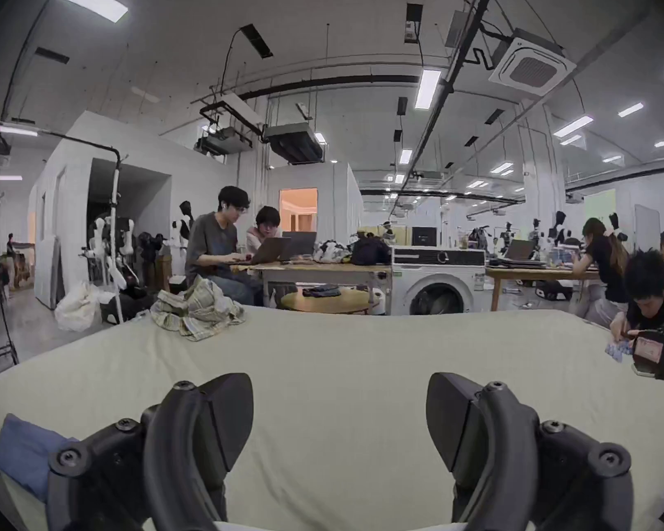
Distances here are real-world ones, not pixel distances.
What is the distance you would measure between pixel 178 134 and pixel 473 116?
867.8 centimetres

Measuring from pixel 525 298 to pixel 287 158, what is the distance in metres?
6.185

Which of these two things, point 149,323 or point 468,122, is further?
point 468,122

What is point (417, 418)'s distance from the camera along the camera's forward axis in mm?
331

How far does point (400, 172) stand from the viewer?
772.5 cm

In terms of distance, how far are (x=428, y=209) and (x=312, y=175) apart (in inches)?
162.01

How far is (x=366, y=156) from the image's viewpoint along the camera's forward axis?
7753mm

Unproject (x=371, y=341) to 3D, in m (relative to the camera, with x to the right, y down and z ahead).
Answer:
(0.124, 0.236, 0.698)

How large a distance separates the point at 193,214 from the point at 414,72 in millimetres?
5730

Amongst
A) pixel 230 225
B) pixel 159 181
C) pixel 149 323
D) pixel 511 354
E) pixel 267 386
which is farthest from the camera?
pixel 159 181

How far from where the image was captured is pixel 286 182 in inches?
244.45

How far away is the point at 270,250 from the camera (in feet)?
4.874

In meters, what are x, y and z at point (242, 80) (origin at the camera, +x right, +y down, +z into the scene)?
(-2.135, -4.384, 4.124)

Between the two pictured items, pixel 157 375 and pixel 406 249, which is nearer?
pixel 157 375

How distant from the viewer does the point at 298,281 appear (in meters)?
1.523

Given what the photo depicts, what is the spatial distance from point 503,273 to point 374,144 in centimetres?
786.7

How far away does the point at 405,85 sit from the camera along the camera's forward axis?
4.740 m

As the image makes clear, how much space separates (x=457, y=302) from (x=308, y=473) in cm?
135.4

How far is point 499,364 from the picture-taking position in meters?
0.465

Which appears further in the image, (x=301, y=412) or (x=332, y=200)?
(x=332, y=200)

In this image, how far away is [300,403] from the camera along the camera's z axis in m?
0.387

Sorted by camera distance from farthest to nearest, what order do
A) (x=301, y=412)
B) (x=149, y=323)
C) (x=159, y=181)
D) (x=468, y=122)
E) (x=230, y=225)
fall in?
(x=468, y=122) > (x=159, y=181) > (x=230, y=225) > (x=149, y=323) > (x=301, y=412)

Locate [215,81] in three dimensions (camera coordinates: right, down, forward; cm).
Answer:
(-299.4, -470.4, 425.4)
